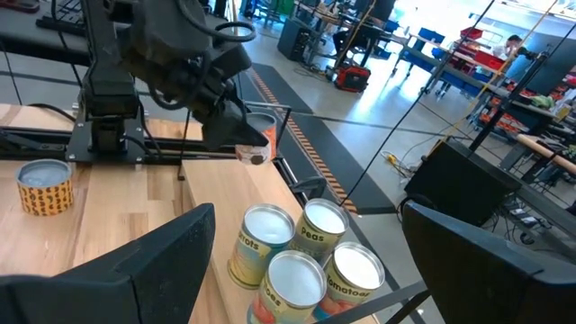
Operator: Which direction in the image, down or up, should the yellow can @ x=322, y=221 be moved toward the orange can @ x=253, y=156?
Robot: up
Operator: Would the fingertips go beyond being level with the yellow can @ x=322, y=221 if the gripper moved 49 cm the way it points?
Robot: yes
Operator: Is the yellow can @ x=322, y=221 currently positioned left of the claw?
Robot: no
Operator: which way from the orange can @ x=253, y=156 are the jaws in the image, right or left?
Robot: right
